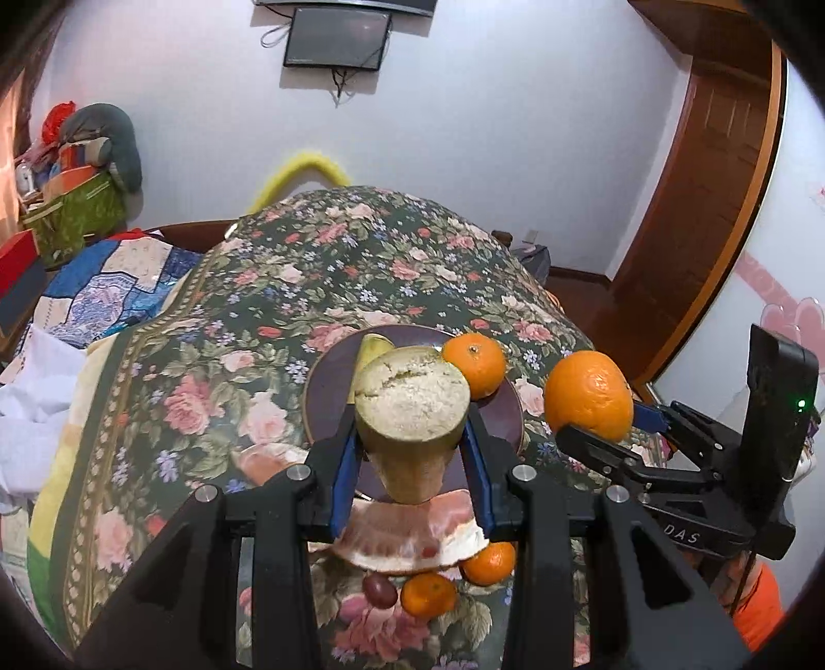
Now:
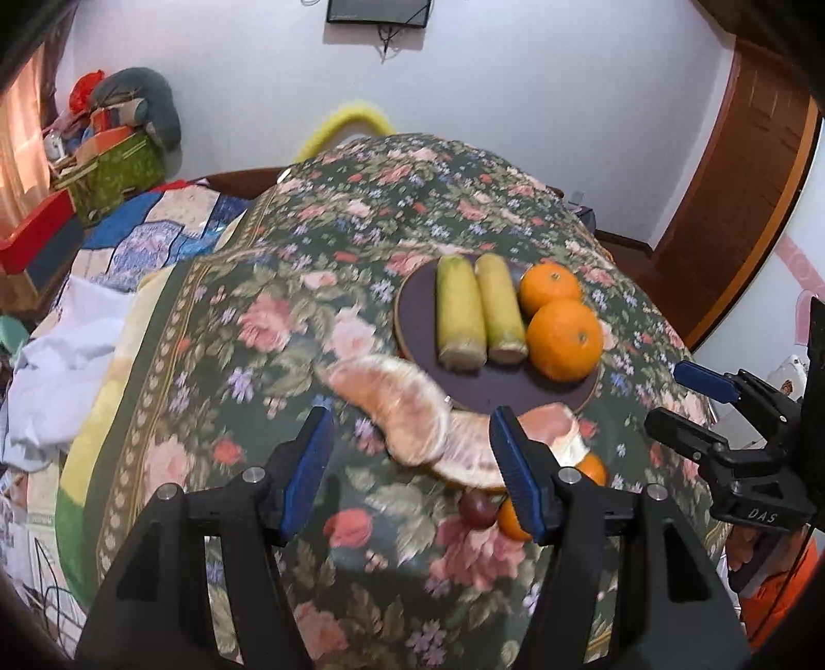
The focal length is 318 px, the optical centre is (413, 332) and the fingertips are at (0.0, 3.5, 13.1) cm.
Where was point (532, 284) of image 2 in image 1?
[449, 358]
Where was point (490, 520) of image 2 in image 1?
[390, 600]
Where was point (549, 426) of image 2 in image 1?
[451, 514]
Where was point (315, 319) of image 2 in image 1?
[232, 403]
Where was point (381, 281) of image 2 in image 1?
[296, 361]
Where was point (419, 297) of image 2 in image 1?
[336, 374]
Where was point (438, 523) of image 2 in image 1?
[341, 600]
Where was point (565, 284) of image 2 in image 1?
[485, 355]
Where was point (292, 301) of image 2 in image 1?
[212, 384]
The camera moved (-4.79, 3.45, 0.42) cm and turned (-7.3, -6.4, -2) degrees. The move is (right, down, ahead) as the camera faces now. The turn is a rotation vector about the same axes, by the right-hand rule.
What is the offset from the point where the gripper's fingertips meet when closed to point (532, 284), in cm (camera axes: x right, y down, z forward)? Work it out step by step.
In image 1: (449, 358)
Lens distortion: too large to triangulate
Estimated depth ~ 27.7 cm
Right of the camera ~ 11.0 cm
Down from the camera ~ -4.5 cm
From the fingertips = (right, down, depth) - fingertips = (11.0, -4.5, 27.7) - (0.0, 3.5, 13.1) = (11.0, -8.0, 14.6) cm
Between the fingers? no
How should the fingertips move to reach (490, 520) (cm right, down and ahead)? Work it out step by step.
In image 1: (390, 600)
Lens distortion: too large to triangulate
Estimated depth ~ 15.8 cm
Right of the camera ~ 4.5 cm
Down from the camera ~ 10.9 cm
From the fingertips = (right, down, depth) - fingertips = (4.5, 10.9, 15.8) - (0.0, 3.5, 13.1) = (4.5, 7.4, 2.7) cm
Between the fingers? no
